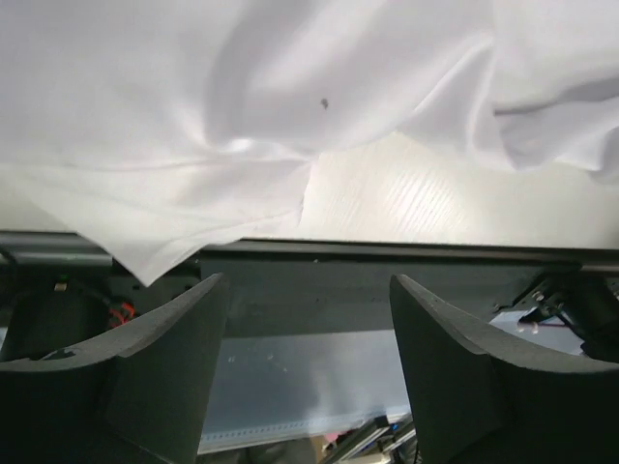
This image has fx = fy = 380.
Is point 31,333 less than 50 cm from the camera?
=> Yes.
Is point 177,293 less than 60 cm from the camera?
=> Yes.
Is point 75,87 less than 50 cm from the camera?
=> Yes.
